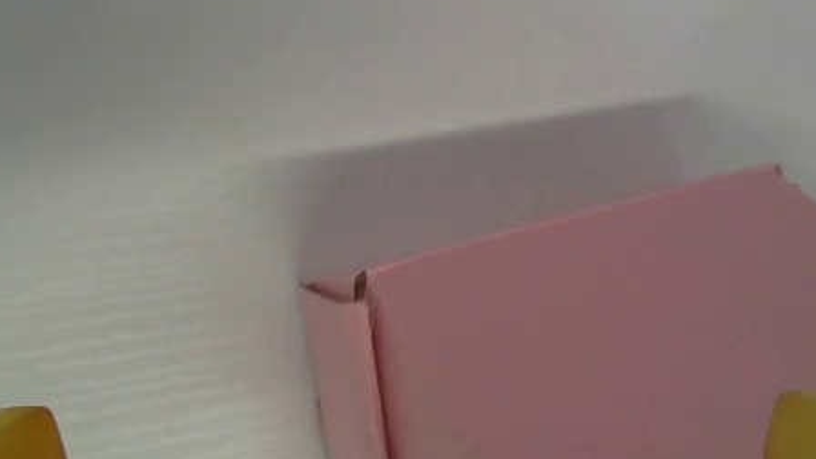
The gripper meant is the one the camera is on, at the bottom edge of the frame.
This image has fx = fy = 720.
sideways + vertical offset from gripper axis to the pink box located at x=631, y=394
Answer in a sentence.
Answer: It's 4.8cm right and 3.5cm down.
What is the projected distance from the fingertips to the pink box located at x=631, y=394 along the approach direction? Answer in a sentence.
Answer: I'd say 4.6cm.
